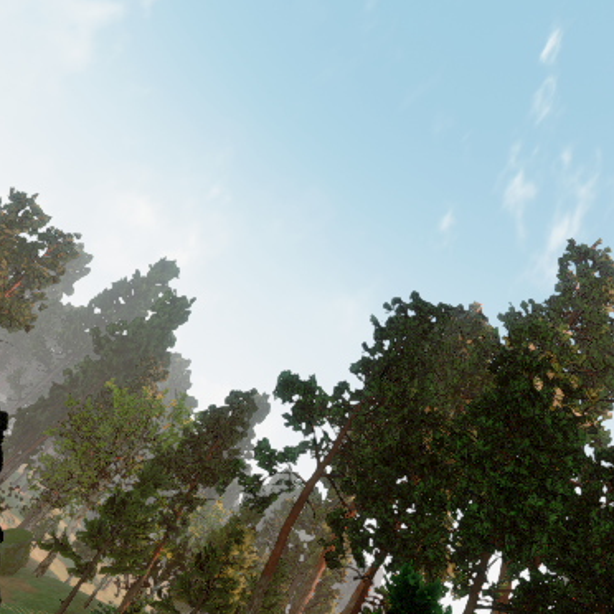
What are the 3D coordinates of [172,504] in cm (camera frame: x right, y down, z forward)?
(-1237, 1898, 5237)

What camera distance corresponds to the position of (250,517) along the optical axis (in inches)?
2527

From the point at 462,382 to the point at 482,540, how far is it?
3013 cm

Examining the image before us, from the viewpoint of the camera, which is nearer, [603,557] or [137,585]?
[603,557]

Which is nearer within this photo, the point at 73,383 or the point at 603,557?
the point at 603,557

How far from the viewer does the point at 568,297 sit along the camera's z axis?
189 feet

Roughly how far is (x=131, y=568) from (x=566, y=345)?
140ft

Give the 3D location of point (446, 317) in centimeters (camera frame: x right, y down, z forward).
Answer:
(1350, 119, 4884)

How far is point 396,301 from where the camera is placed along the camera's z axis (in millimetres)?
49184

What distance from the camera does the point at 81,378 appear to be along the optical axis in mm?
83881

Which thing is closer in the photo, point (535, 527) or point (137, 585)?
point (535, 527)

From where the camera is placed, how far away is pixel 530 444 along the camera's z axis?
31446 mm

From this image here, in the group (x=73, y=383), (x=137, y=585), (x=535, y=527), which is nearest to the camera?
(x=535, y=527)

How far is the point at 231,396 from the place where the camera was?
60.3 meters

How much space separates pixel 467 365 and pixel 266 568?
3037 cm

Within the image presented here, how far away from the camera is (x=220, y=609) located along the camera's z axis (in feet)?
135

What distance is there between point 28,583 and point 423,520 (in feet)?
134

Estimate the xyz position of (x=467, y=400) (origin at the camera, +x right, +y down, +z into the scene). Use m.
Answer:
(19.99, 11.60, 62.65)

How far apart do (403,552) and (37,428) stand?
68934mm

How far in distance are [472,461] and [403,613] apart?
77.8 ft

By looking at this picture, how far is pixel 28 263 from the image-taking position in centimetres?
7778

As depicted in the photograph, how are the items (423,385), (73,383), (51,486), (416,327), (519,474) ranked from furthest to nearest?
(73,383), (51,486), (416,327), (423,385), (519,474)

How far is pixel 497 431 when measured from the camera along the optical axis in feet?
111
